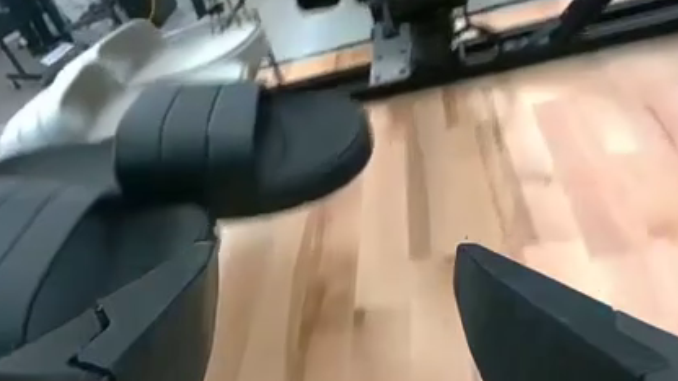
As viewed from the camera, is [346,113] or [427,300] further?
[427,300]

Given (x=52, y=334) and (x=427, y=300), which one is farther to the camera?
(x=427, y=300)

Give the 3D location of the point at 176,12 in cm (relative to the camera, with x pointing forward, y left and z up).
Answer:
(427.1, 136.5, 149.9)

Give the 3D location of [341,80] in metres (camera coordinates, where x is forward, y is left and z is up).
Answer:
(0.720, -0.001, 0.150)

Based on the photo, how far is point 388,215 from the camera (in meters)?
0.506

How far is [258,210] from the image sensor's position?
292 millimetres

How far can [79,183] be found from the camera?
315 millimetres

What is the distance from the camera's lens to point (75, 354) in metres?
0.059

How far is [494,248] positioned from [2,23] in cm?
469.7

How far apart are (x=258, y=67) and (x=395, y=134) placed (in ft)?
0.671

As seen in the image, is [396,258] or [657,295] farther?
[396,258]

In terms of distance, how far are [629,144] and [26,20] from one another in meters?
4.702

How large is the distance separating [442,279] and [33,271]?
29.8cm

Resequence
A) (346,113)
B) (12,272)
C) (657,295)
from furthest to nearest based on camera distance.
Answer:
(657,295)
(346,113)
(12,272)

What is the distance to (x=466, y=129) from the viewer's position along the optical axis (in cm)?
57.1

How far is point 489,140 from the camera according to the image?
54.6cm

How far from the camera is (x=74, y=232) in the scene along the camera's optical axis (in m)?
0.257

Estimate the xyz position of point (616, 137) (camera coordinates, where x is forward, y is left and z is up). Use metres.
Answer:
(0.497, -0.249, 0.048)

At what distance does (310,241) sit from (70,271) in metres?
0.281

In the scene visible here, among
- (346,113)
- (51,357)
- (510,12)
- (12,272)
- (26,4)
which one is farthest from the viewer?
(26,4)

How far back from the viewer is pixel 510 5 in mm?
744

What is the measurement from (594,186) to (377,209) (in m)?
0.186

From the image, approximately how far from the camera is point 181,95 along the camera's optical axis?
1.025 ft
